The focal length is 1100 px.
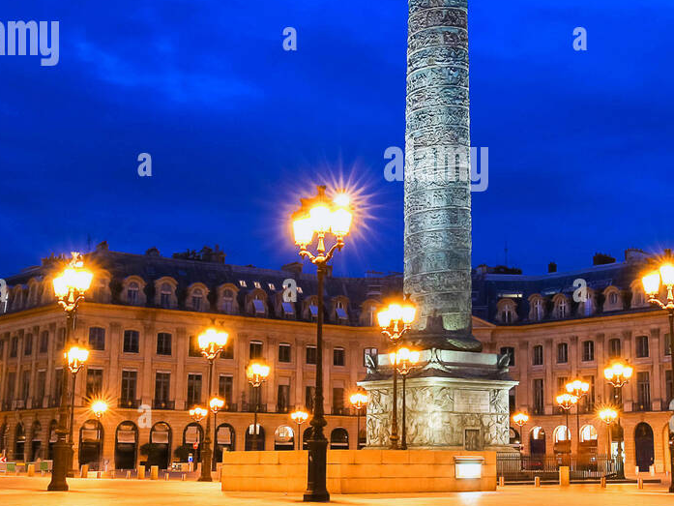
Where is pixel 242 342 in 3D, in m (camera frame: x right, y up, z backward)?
(-6.17, -5.89, -73.63)

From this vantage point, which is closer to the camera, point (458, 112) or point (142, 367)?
point (458, 112)

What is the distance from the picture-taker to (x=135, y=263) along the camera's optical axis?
7266 cm

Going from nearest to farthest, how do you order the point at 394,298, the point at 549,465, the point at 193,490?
1. the point at 193,490
2. the point at 394,298
3. the point at 549,465

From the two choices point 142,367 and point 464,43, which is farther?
point 142,367

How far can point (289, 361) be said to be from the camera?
249 feet

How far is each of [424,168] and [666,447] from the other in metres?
35.6

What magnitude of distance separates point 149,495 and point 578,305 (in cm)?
5321

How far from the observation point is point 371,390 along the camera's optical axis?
3876 centimetres

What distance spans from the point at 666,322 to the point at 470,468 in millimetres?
41825

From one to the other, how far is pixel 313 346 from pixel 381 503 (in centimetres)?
5477

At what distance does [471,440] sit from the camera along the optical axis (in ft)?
122

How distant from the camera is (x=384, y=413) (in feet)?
126

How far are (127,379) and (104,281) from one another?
621 cm

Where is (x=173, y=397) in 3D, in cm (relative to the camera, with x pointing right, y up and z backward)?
(-1017, -900, -7079)

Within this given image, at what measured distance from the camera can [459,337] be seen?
1473 inches

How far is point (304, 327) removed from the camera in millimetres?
76259

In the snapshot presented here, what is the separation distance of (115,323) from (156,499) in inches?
1935

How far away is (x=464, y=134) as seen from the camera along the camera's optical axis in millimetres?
37754

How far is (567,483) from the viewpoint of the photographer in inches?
1294

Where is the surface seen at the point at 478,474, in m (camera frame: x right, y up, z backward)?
(3.50, -5.47, -27.29)

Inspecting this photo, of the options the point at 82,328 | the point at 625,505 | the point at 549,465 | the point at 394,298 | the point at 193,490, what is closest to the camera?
the point at 625,505

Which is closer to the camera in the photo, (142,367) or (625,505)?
(625,505)
